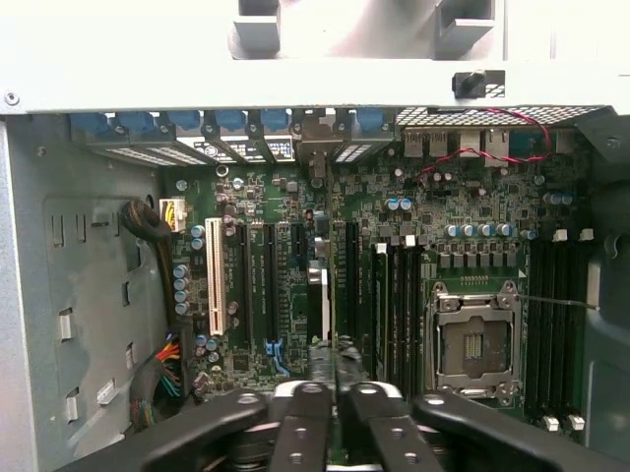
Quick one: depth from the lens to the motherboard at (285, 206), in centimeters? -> 29.1 centimeters
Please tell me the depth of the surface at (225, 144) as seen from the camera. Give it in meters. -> 0.196 meters
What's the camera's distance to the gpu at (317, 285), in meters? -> 0.225 meters
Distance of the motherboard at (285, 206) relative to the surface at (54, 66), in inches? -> 6.9 inches
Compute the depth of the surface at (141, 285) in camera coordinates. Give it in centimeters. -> 25.5 centimeters
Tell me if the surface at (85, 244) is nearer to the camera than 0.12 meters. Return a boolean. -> false
